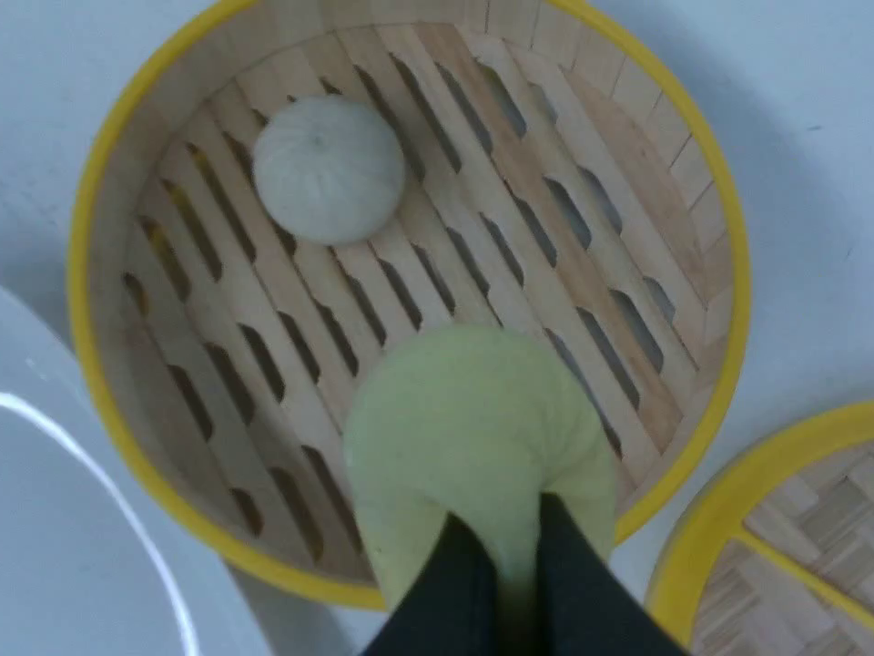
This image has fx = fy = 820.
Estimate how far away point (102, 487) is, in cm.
30.7
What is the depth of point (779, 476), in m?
0.303
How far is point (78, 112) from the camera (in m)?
0.343
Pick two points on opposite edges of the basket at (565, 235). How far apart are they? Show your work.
True size ~ 21.8 cm
Edge pixels: (70, 303), (747, 303)
Size in the image = 747 - 70 = 677 px
